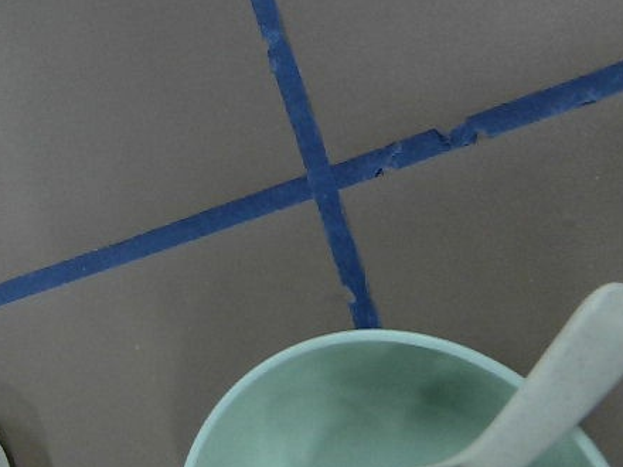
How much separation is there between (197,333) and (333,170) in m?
0.09

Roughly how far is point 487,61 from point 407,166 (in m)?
0.05

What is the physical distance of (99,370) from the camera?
11.35 inches

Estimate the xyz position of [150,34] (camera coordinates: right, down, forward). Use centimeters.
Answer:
(-6.9, -8.6, 27.6)

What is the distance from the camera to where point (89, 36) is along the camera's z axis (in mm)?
285

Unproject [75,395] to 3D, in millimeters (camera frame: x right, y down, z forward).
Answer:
(-104, 71, 292)

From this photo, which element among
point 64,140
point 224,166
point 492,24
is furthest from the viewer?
point 64,140

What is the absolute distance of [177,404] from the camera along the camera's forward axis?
0.909 feet

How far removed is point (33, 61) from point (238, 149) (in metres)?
0.11

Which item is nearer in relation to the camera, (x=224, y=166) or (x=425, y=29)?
(x=425, y=29)

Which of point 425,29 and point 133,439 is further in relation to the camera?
point 133,439

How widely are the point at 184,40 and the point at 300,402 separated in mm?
154

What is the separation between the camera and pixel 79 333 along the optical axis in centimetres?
29.1

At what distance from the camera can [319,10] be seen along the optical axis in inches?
9.94

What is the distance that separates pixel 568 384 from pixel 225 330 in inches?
5.10

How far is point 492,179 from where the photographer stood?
0.772 ft

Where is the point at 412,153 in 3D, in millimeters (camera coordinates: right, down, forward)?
(38, -30, 243)

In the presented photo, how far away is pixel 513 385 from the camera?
21.0 centimetres

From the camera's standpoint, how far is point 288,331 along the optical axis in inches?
10.28

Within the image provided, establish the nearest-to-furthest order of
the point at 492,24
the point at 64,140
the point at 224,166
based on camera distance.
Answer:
the point at 492,24 → the point at 224,166 → the point at 64,140

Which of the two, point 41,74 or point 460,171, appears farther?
point 41,74

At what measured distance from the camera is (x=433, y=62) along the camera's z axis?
0.787ft

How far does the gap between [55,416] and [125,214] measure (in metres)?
0.10
